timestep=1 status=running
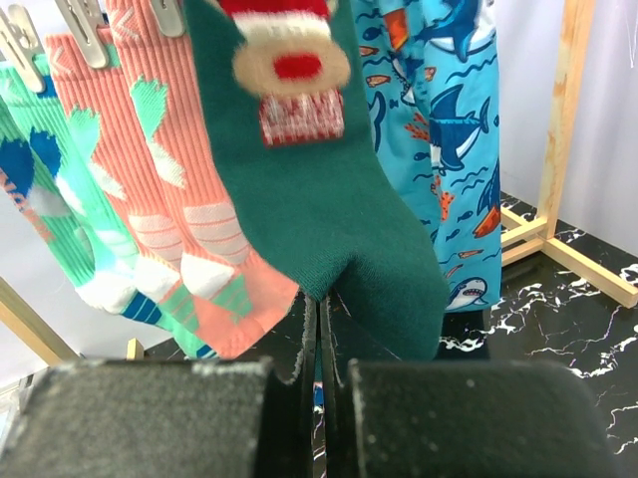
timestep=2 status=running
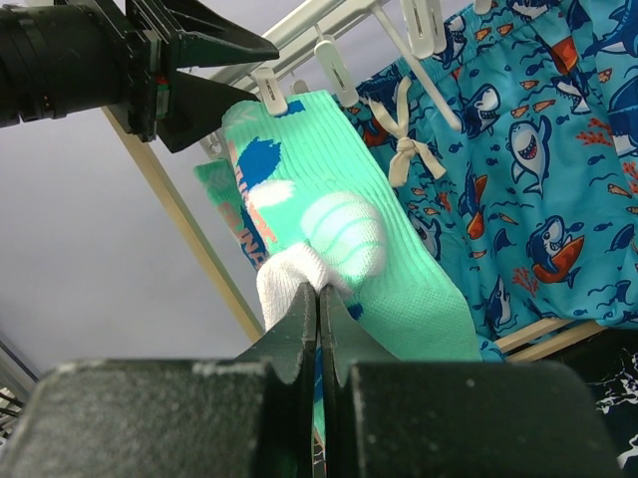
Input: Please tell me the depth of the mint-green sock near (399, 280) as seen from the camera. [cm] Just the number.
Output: 17.1
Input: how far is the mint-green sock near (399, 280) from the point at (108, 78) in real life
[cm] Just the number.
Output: 20.5
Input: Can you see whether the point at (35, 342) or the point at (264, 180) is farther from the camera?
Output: point at (35, 342)
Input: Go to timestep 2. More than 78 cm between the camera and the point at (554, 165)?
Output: no
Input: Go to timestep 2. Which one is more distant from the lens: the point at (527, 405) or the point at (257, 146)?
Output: point at (257, 146)
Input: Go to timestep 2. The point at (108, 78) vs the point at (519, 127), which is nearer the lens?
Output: point at (108, 78)
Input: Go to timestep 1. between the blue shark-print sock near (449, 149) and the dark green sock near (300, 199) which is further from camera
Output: blue shark-print sock
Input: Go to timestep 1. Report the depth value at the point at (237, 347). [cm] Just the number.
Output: 37.2
